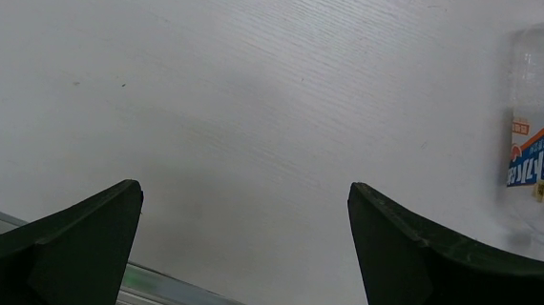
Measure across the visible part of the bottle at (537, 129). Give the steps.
True size ≈ 17.9 cm
Opposite edges: (537, 25), (537, 239)
Size in pixels = 239 - 25 = 214 px
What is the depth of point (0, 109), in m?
0.313
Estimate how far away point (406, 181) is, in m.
0.331
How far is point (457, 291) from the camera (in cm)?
6.7
